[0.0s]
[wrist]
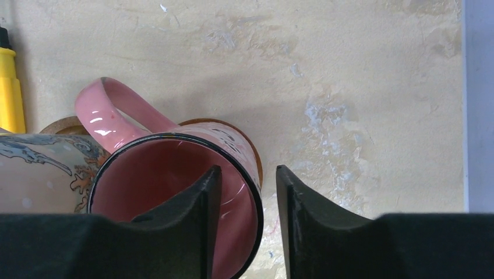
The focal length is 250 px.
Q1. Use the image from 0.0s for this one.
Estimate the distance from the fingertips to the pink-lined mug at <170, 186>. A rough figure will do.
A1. 5 cm.

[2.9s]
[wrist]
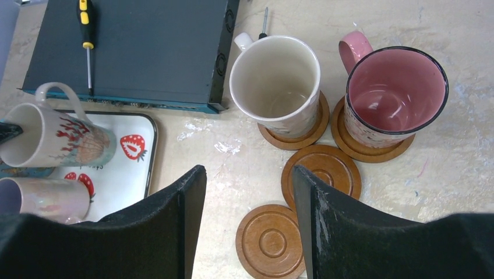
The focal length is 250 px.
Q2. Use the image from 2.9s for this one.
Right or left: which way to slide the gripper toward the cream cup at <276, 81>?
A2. Right.

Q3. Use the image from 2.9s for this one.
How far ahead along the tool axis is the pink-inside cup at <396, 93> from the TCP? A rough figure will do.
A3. 17 cm.

